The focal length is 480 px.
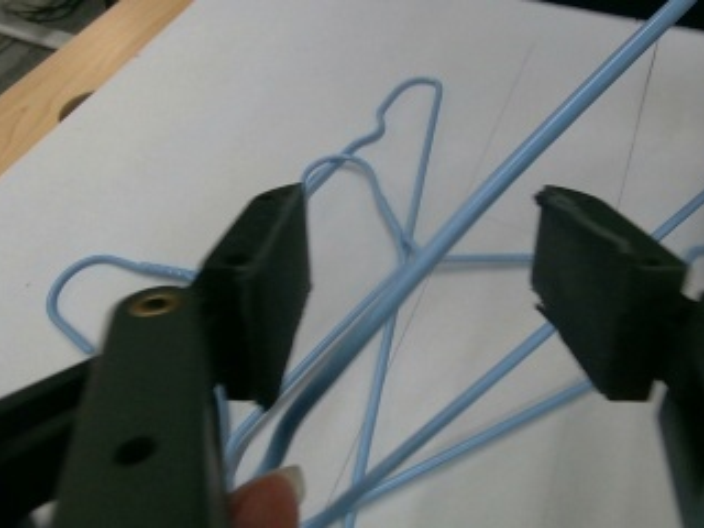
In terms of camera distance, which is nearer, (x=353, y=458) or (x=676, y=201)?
(x=353, y=458)

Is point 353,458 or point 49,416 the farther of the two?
point 353,458

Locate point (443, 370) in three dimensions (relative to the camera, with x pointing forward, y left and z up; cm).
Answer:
(24.6, -4.8, -5.6)

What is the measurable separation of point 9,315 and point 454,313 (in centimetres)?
25.2

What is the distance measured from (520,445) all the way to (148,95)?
357 millimetres

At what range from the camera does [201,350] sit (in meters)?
0.072

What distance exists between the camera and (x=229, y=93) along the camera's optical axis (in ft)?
1.224

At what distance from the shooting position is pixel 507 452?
222 mm

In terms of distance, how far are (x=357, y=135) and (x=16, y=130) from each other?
0.912 ft

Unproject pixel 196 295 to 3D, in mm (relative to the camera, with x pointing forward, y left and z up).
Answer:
(84, 26, -5)

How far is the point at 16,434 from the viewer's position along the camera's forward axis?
2.88 inches

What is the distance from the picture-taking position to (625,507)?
0.672 feet

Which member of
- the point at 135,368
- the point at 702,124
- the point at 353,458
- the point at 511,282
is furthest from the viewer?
the point at 702,124

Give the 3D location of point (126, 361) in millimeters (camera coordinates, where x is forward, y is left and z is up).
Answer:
(70, 32, -14)

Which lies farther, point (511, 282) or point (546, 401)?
point (511, 282)

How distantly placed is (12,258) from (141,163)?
9.7 centimetres

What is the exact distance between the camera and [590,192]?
297 mm

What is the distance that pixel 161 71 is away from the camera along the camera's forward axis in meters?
0.394

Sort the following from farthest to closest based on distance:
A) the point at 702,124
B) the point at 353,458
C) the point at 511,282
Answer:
the point at 702,124
the point at 511,282
the point at 353,458

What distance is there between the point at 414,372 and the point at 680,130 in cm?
25.8

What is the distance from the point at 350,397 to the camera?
243 mm

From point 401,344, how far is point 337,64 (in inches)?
9.46

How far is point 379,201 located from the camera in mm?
305
